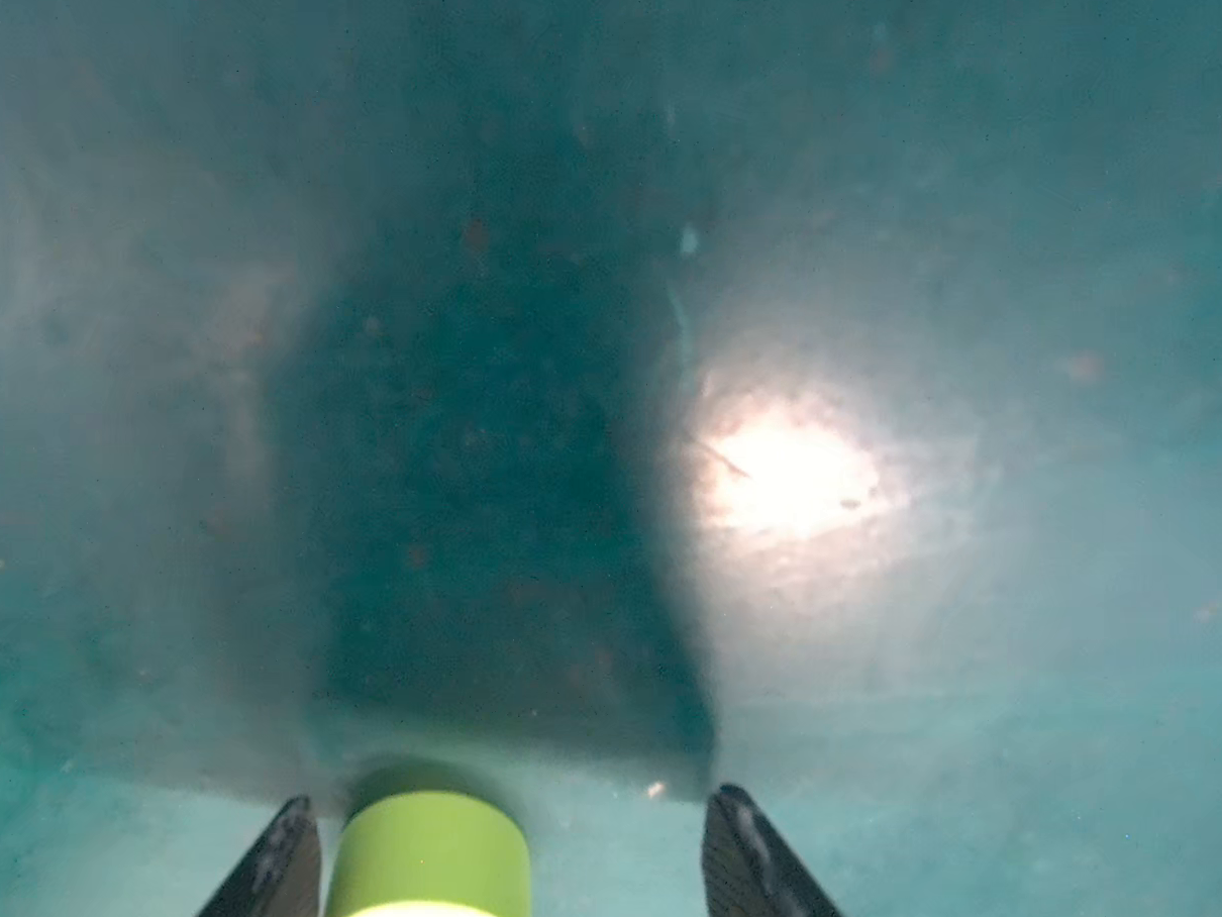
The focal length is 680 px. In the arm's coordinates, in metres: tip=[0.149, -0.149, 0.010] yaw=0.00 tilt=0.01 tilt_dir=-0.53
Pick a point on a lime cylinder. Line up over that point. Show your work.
Lime cylinder: pixel (429, 879)
Spot straight below the gripper: (506, 776)
Error right in the image: about -0.010 m
Error up in the image: about -0.003 m
Image right, in the arm's axes = (cos(yaw), sin(yaw)) = (cos(0.00), sin(0.00)) = (1.000, 0.000)
Image up, in the arm's axes = (-sin(yaw), cos(yaw)) = (0.000, 1.000)
Move = error right * image right + error up * image up = -0.010 * (1.000, 0.000) + (-0.003) * (0.000, 1.000) = (-0.010, -0.003) m
New position = tip + move = (0.149, -0.149) + (-0.010, -0.003) = (0.139, -0.152) m
Length of the move = sqrt((-0.010)^2 + (-0.003)^2) = 0.010 m
Lined up to begin with (within 0.02 m)? 0.010 < 0.02, so yes
